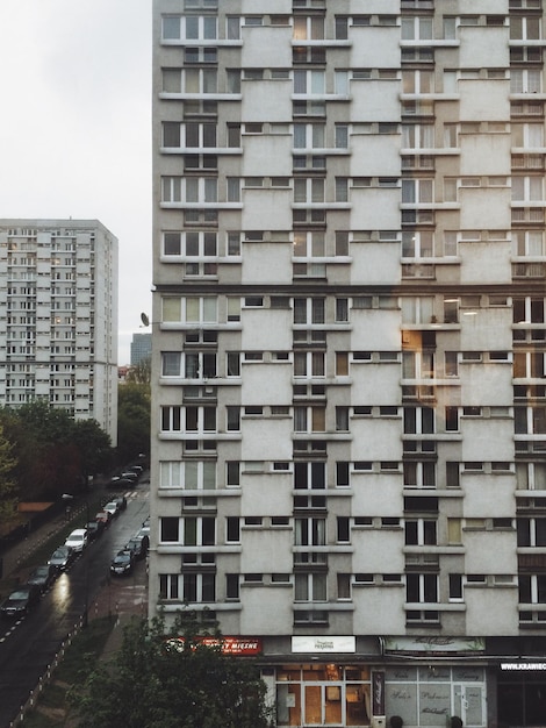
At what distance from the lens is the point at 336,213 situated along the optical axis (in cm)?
3434

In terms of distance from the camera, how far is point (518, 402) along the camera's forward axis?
111 feet

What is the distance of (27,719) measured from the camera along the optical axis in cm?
3133

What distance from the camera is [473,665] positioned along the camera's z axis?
32.5 meters

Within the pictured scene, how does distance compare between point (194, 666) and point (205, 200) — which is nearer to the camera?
point (194, 666)

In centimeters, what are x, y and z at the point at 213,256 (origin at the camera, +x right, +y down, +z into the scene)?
(-326, -586, 3431)

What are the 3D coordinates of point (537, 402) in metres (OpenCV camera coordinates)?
(14.17, 2.09, 33.72)

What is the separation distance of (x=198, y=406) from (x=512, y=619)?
19736mm

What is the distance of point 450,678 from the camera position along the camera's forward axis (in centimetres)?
3284

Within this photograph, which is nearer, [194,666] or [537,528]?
[194,666]

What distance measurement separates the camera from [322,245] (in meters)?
34.5

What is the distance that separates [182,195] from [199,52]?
314 inches

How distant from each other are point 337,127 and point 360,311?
10227 millimetres

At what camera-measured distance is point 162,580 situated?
33406mm

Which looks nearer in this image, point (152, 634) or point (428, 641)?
point (152, 634)

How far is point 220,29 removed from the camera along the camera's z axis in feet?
113

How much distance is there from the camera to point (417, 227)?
113ft

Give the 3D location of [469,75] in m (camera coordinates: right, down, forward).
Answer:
(10.73, -15.73, 34.28)

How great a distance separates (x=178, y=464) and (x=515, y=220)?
22.7 metres

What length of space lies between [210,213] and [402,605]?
915 inches

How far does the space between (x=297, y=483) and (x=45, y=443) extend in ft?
173
